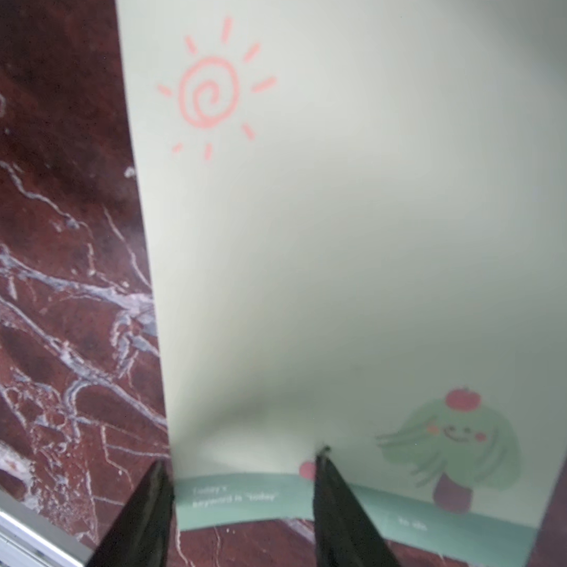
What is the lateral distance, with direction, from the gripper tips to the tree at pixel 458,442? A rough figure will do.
That's 2 in right.
